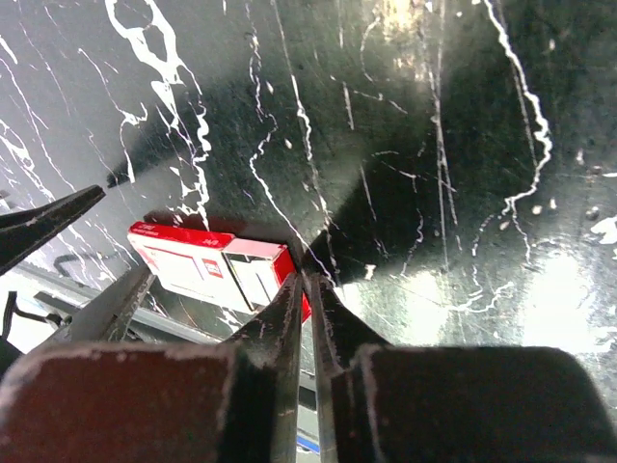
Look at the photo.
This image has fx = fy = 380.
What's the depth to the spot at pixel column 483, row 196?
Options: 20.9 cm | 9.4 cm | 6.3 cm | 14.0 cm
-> 9.4 cm
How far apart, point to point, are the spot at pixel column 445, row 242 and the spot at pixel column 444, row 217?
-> 0.9 cm
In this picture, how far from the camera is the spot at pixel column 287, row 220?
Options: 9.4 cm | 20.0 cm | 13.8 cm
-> 13.8 cm
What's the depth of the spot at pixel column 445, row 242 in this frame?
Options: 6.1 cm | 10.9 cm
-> 10.9 cm
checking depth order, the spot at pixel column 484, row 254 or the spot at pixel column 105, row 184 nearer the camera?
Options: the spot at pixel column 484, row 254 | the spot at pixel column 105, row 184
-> the spot at pixel column 484, row 254
